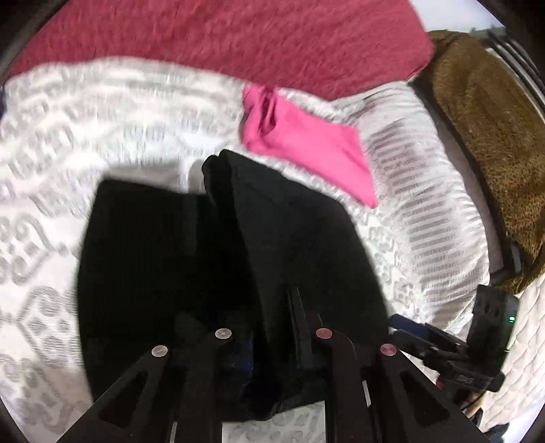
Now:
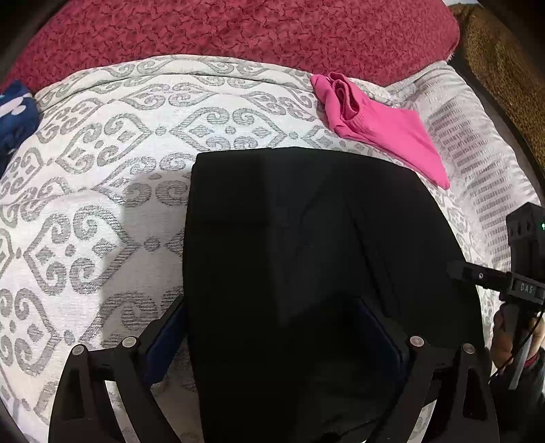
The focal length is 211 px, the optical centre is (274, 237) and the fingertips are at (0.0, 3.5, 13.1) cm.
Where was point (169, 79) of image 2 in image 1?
[106, 88]
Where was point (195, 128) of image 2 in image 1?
[111, 142]
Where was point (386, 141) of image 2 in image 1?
[304, 158]
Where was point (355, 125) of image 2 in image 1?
[269, 141]
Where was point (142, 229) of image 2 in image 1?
[58, 236]
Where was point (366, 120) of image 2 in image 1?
[283, 136]
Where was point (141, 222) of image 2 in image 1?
[58, 230]
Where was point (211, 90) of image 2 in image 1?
[137, 102]
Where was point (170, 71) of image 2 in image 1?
[110, 78]
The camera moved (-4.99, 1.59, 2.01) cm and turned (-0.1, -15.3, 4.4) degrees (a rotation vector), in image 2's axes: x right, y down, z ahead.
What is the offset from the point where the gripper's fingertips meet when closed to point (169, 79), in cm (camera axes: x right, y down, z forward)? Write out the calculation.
Match in image 1: (106, 88)
Lens distortion: too large to triangulate
Depth: about 16.5 cm
Right of the camera: about -11.9 cm
Down from the camera: about -17.9 cm
From the fingertips = (right, down, depth) - fingertips = (-11.9, -17.9, 16.5) - (0.0, 3.5, 13.1) = (-11.9, -21.4, 3.4) cm
Between the fingers? no
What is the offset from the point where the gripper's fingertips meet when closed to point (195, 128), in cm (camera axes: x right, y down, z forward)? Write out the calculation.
Match in image 1: (111, 142)
Lens distortion: too large to triangulate
Depth: about 15.5 cm
Right of the camera: about -6.9 cm
Down from the camera: about -9.5 cm
From the fingertips = (right, down, depth) - fingertips = (-6.9, -9.5, 15.5) - (0.0, 3.5, 13.1) = (-6.9, -13.0, 2.4) cm
Between the fingers? no
